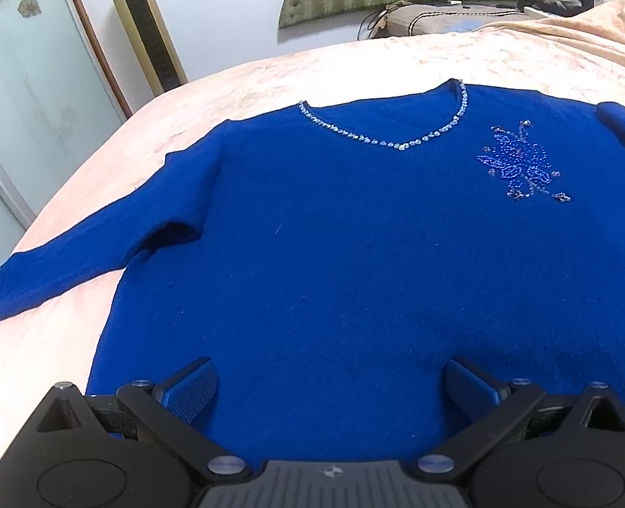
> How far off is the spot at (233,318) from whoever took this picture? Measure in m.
Roughly 0.195 m
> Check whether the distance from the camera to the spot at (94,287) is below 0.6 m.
Yes
